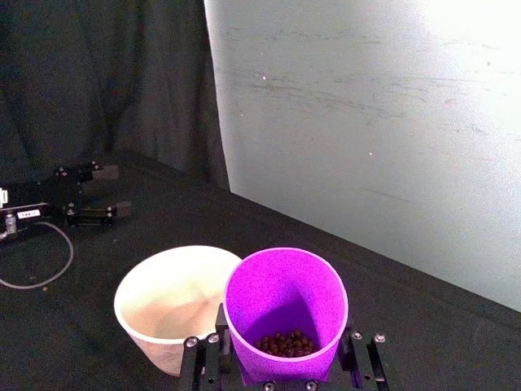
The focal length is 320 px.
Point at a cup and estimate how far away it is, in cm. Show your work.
Location: (168, 297)
Edges: (137, 343), (216, 248)
Span in pixels = √((216 − 137)² + (343 − 248)²) = 124 px
Actual span ≈ 12.9 cm
Depth = focal length × actual span ÷ span in pixels = 320 × 12.9 ÷ 124 = 33.3 cm
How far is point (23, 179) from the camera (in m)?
0.777
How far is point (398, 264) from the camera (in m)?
0.451
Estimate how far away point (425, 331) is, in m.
0.355
